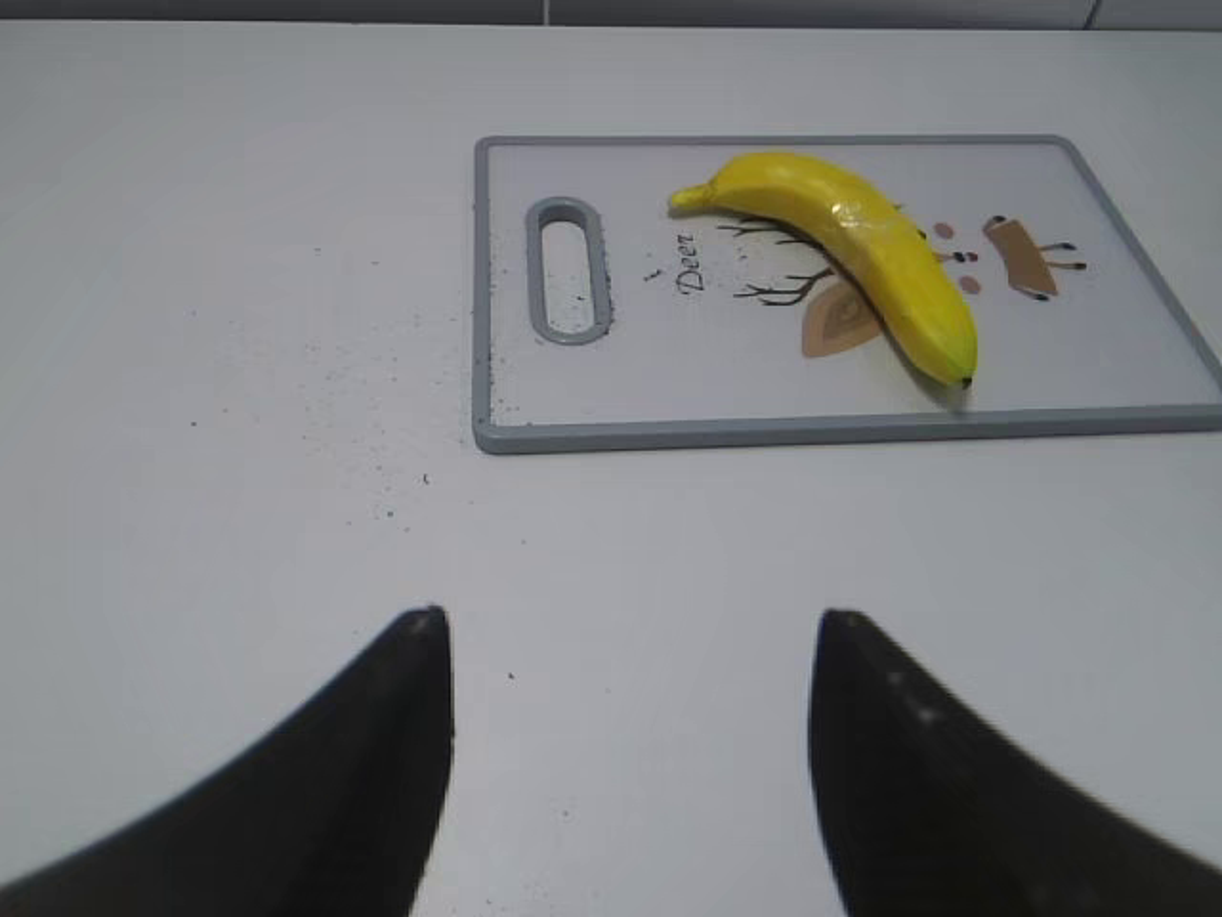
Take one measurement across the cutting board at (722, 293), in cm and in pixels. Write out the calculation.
True span ≈ 35.3 cm
Edge pixels: (475, 295), (1168, 292)
Apparent span = √((1168 − 475)² + (295 − 292)²) = 693 px
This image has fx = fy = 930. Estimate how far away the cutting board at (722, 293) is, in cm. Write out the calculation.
Depth = focal length × true span / apparent span = 930 × 35.3 / 693 = 47.4 cm
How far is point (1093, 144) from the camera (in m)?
0.566
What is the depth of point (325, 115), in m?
0.566
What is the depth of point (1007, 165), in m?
0.545
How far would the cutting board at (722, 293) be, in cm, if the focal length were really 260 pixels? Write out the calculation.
Depth = focal length × true span / apparent span = 260 × 35.3 / 693 = 13.2 cm
